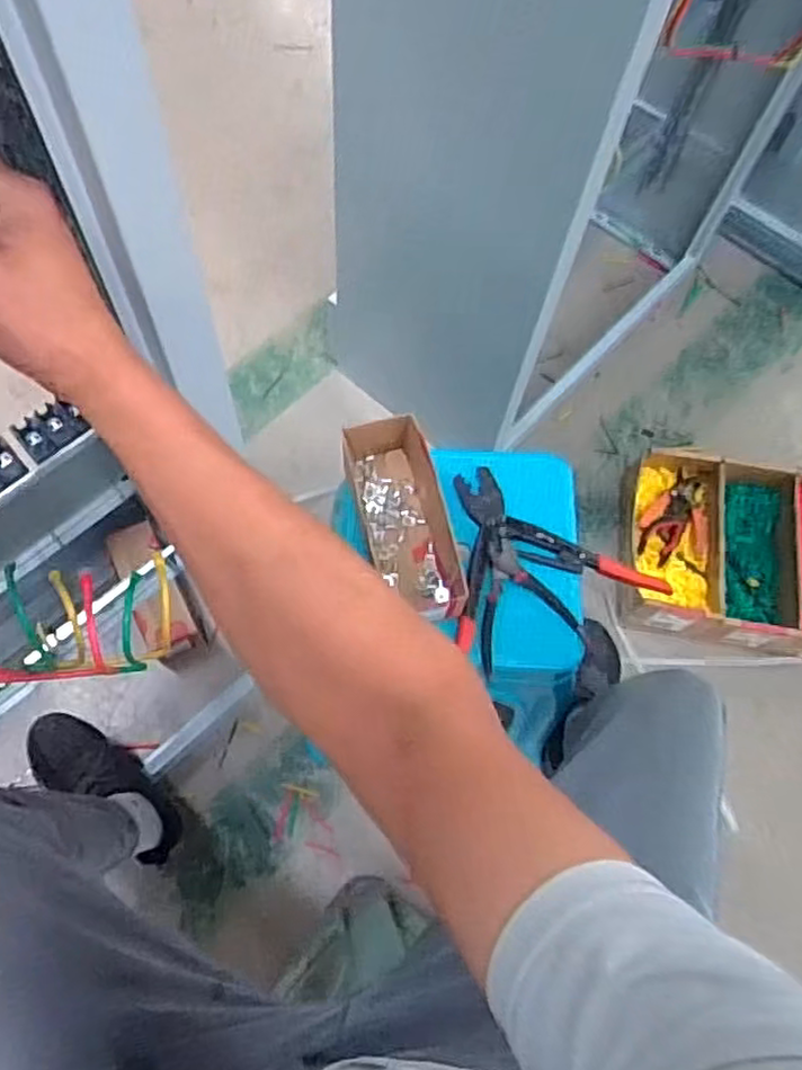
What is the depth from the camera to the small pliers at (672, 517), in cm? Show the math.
Edge pixels: (689, 476), (640, 555)
True span across the view: about 15.5 cm
Span in pixels = sqrt((689 - 640)^2 + (555 - 476)^2) = 93 px
Focal length: about 750 px
Distance = focal length * true span / span in pixels = 750 * 15.5 / 93 = 125.0 cm
